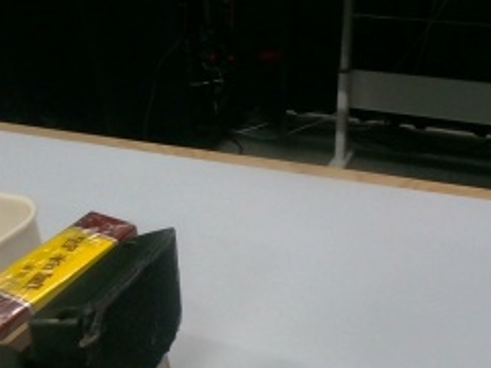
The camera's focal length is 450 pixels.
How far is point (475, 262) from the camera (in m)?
0.34
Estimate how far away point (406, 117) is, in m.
2.07
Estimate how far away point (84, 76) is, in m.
1.50
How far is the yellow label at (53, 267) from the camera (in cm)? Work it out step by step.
Physical size ≈ 3.5 cm
Edges: (11, 296), (101, 236)
Size in the image = √((101 - 11)² + (296 - 236)²) = 108 px
Distance from the camera = focal length · physical size / size in the image = 450 · 3.5 / 108 = 14.6 cm
